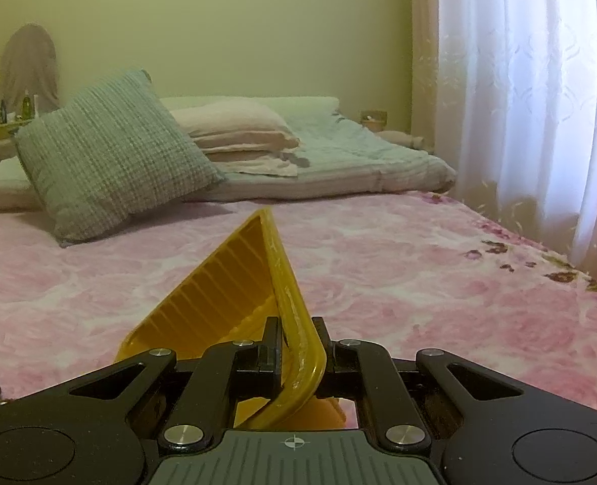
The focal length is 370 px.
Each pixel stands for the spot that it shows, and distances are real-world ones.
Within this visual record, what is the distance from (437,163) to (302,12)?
146.1 centimetres

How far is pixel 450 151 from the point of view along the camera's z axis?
179.3cm

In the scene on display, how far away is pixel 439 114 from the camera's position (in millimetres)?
1833

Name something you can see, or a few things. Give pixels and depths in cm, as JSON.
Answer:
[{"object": "green cushion", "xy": [112, 158], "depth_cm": 72.5}]

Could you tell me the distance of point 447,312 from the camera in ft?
1.542

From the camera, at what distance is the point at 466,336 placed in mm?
413

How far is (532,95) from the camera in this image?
4.046 feet

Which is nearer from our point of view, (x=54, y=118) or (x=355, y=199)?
(x=54, y=118)

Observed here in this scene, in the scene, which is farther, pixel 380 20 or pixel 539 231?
pixel 380 20

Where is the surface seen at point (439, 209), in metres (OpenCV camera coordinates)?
(0.364, -0.085, 0.926)

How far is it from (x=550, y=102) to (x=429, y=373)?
1.509 m

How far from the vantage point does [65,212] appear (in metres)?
0.668

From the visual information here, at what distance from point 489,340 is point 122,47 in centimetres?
222.0

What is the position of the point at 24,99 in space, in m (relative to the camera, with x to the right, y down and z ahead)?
(-1.638, -0.844, 1.693)

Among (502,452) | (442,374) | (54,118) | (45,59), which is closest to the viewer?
(502,452)

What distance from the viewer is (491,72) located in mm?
1429

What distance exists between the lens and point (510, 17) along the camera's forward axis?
1.214m

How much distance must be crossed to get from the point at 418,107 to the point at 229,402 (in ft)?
7.631
